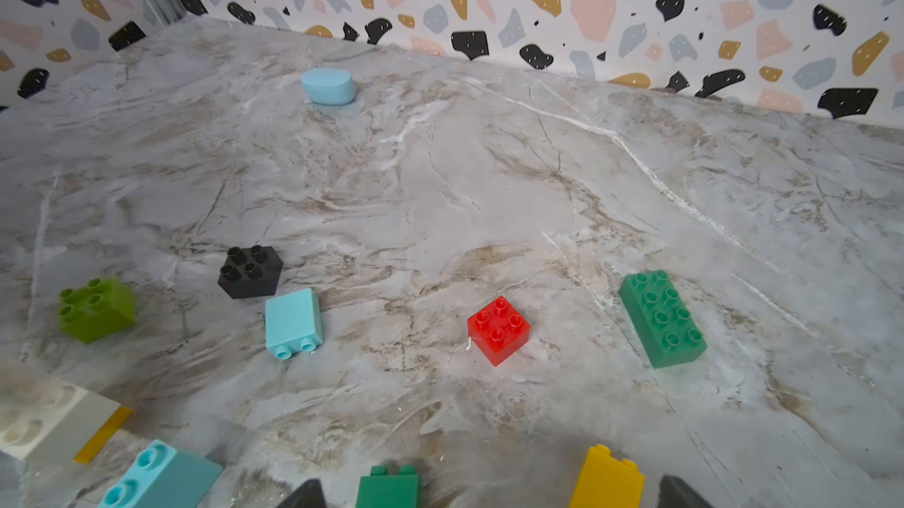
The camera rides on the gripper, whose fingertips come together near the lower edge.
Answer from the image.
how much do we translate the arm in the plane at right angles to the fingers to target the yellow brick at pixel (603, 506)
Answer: right by 5.7 cm / down by 8.6 cm
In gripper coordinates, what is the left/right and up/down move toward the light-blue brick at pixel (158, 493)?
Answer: left by 16.5 cm / down by 6.9 cm
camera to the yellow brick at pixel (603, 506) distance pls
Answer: around 18.4 cm
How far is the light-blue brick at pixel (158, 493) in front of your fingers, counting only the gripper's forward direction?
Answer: around 5.0 cm
